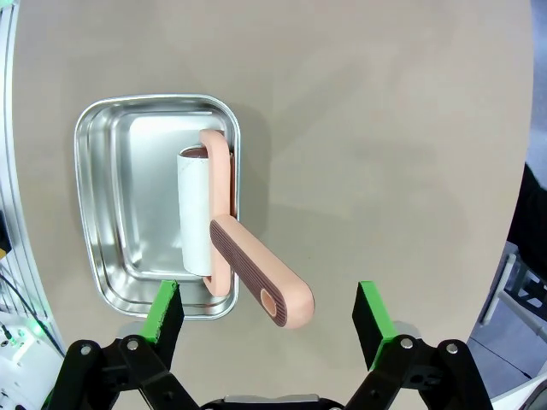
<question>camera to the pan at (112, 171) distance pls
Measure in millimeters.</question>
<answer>250 mm.</answer>
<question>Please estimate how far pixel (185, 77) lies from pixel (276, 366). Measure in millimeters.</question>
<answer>335 mm.</answer>
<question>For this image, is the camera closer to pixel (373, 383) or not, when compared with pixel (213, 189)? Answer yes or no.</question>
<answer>Yes.</answer>
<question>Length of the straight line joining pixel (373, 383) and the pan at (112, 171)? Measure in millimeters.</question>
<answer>259 mm.</answer>
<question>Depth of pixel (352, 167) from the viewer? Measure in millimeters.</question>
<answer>277 mm.</answer>
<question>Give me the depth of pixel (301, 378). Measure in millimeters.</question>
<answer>363 mm.</answer>
